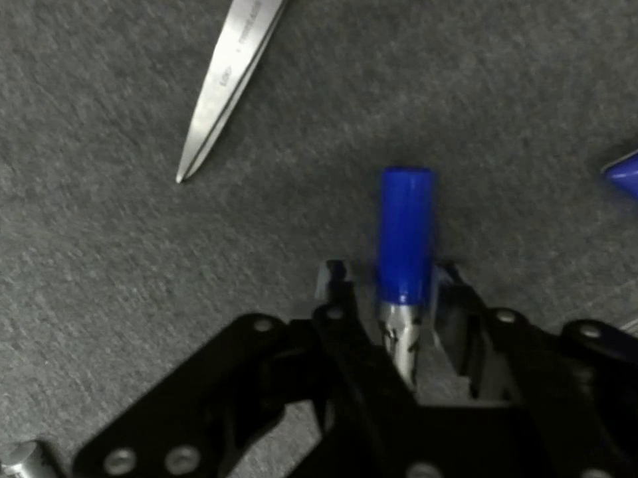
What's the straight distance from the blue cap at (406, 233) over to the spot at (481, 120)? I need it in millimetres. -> ~46 millimetres
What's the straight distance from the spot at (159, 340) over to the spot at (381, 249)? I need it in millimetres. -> ~94 millimetres
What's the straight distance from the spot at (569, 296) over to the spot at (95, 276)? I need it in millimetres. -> ~177 millimetres
